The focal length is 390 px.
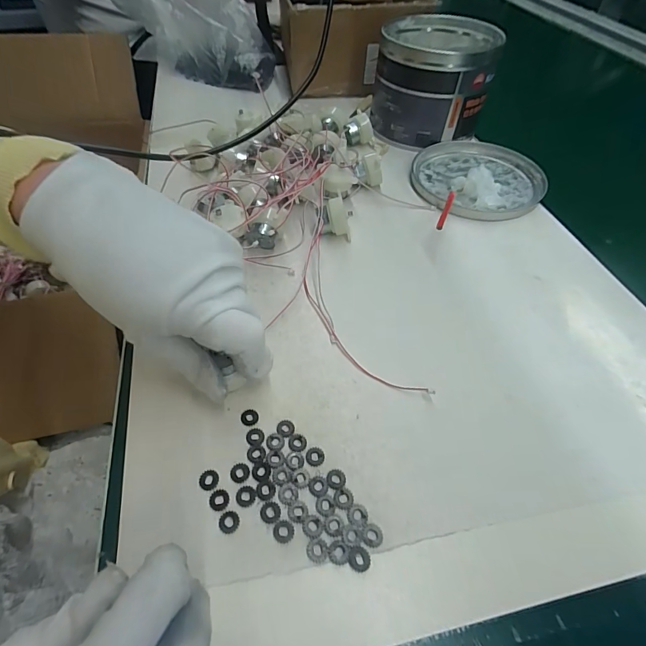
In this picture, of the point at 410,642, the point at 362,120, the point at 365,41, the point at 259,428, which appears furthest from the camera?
the point at 365,41

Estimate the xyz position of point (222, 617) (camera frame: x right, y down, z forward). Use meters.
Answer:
(-0.047, 0.134, 0.184)

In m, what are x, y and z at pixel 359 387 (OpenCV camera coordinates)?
(0.023, 0.041, 0.258)

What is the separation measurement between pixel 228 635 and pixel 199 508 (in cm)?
5.6

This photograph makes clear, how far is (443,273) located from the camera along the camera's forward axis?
333mm

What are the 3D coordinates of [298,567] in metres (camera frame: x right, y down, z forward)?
(-0.013, 0.118, 0.197)

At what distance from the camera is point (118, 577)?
156 mm

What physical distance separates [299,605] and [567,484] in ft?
0.521

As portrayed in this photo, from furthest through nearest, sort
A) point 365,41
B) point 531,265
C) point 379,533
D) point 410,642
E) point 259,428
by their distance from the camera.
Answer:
1. point 365,41
2. point 531,265
3. point 259,428
4. point 379,533
5. point 410,642

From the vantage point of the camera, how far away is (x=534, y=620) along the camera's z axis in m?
0.192

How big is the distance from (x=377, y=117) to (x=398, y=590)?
45.3 cm

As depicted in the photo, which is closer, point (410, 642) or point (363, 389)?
point (410, 642)

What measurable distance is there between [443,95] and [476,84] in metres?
0.033

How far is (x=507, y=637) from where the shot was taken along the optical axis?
0.617 feet

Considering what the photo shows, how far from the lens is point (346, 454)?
0.765 ft

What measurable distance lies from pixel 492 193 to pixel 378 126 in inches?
6.39

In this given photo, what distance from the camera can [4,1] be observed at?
3.513ft

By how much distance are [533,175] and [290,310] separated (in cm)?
31.5

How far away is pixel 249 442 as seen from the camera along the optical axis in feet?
0.760

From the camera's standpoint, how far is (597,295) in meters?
0.321

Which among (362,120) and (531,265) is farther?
(362,120)

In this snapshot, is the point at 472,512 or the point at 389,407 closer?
the point at 472,512

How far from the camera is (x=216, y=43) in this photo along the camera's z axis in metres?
0.532
